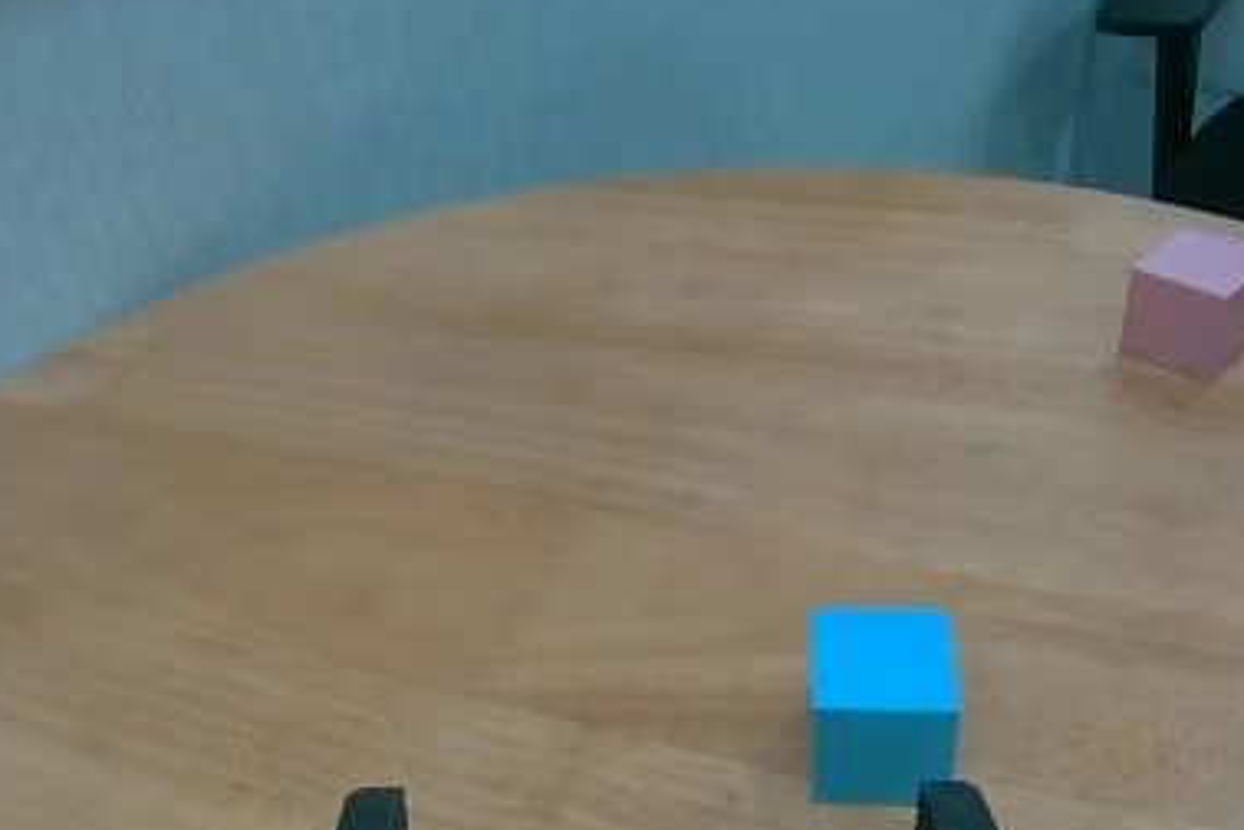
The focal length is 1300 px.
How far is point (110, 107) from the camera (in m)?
0.471
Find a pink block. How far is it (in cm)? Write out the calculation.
Pixel: (1199, 291)
Opposite edges: (1178, 371), (1212, 234)
Span in the image = sqrt((1212 - 1178)**2 + (371 - 234)**2) = 141 px
Actual span ~ 4.3 cm
Depth = focal length * actual span / span in the image = 1300 * 4.3 / 141 = 39.6 cm
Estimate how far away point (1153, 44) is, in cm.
126.5
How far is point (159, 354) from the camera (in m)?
0.471
